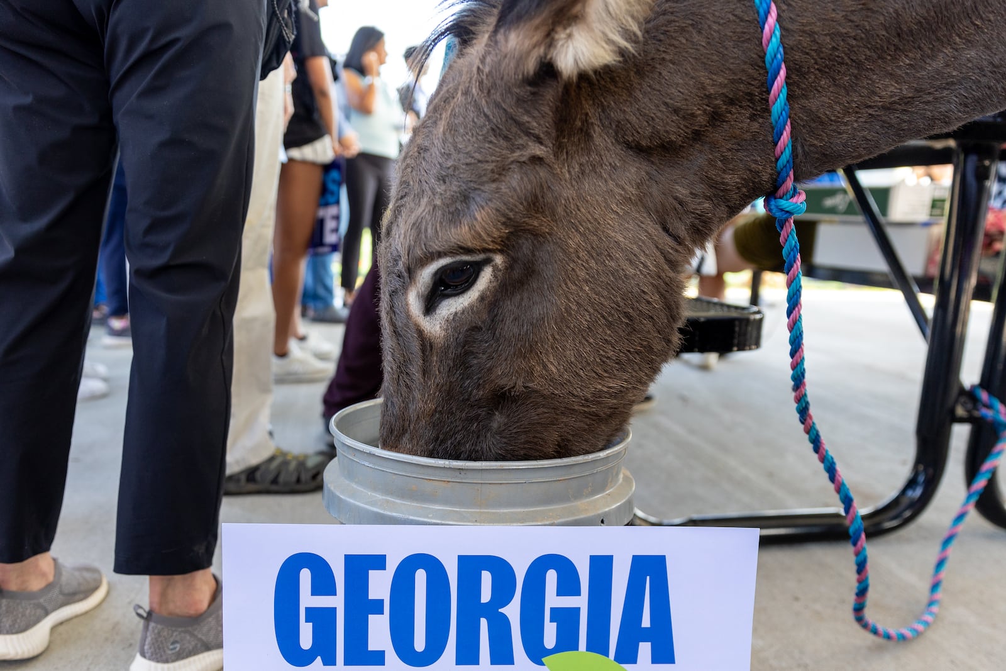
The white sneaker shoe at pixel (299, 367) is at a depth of 3.38 metres.
